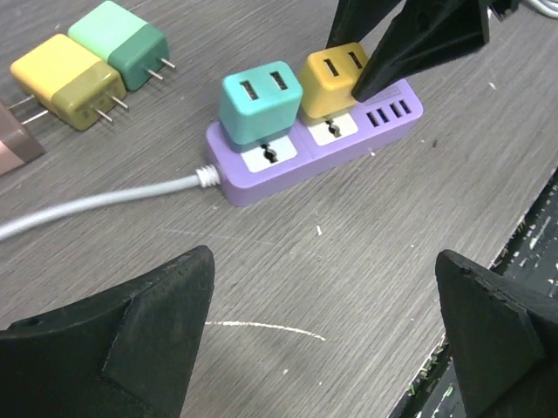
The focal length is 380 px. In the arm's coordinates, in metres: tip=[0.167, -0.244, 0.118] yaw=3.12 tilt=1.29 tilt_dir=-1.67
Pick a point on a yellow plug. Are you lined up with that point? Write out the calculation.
Yellow plug: pixel (62, 74)
Spot straight below the gripper: (282, 300)
Offset right in the image: about -0.143 m
Offset up in the image: about 0.120 m
Image right, in the arm's axes = (cos(yaw), sin(yaw)) = (cos(3.12), sin(3.12)) = (-1.000, 0.022)
Image up, in the arm's axes = (-sin(yaw), cos(yaw)) = (-0.022, -1.000)
Move = offset right * image right + offset up * image up = -0.143 * (-1.000, 0.022) + 0.120 * (-0.022, -1.000) = (0.140, -0.123) m
Goal = tip + move = (0.167, -0.244) + (0.140, -0.123) = (0.307, -0.367) m
Distance to move = sqrt(0.140^2 + (-0.123)^2) = 0.186 m
Lined up (within 0.02 m)? 0.186 >= 0.02, so no
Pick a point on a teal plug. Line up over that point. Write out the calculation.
Teal plug: pixel (261, 91)
Spot straight below the gripper: (282, 300)
Offset right in the image: about -0.028 m
Offset up in the image: about 0.094 m
Image right, in the arm's axes = (cos(yaw), sin(yaw)) = (cos(3.12), sin(3.12)) = (-1.000, 0.022)
Image up, in the arm's axes = (-sin(yaw), cos(yaw)) = (-0.022, -1.000)
Move = offset right * image right + offset up * image up = -0.028 * (-1.000, 0.022) + 0.094 * (-0.022, -1.000) = (0.026, -0.095) m
Goal = tip + move = (0.167, -0.244) + (0.026, -0.095) = (0.193, -0.339) m
Distance to move = sqrt(0.026^2 + (-0.095)^2) = 0.098 m
Lined up before the move (within 0.02 m)? 0.098 >= 0.02, so no
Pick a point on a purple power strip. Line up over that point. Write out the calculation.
Purple power strip: pixel (260, 171)
Spot straight below the gripper: (282, 300)
Offset right in the image: about -0.023 m
Offset up in the image: about 0.071 m
Image right, in the arm's axes = (cos(yaw), sin(yaw)) = (cos(3.12), sin(3.12)) = (-1.000, 0.022)
Image up, in the arm's axes = (-sin(yaw), cos(yaw)) = (-0.022, -1.000)
Move = offset right * image right + offset up * image up = -0.023 * (-1.000, 0.022) + 0.071 * (-0.022, -1.000) = (0.021, -0.072) m
Goal = tip + move = (0.167, -0.244) + (0.021, -0.072) = (0.188, -0.316) m
Distance to move = sqrt(0.021^2 + (-0.072)^2) = 0.075 m
Lined up before the move (within 0.02 m)? 0.075 >= 0.02, so no
